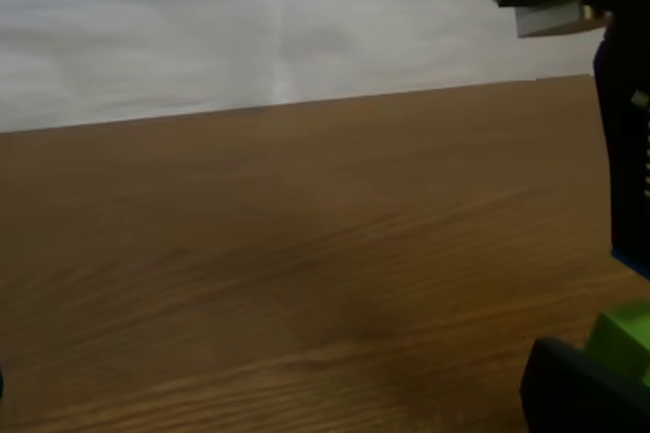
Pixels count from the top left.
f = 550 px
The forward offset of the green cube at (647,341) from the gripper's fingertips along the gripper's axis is 3.7 inches.
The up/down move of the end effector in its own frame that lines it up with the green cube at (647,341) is 3.0 inches down.
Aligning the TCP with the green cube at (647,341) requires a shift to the right.
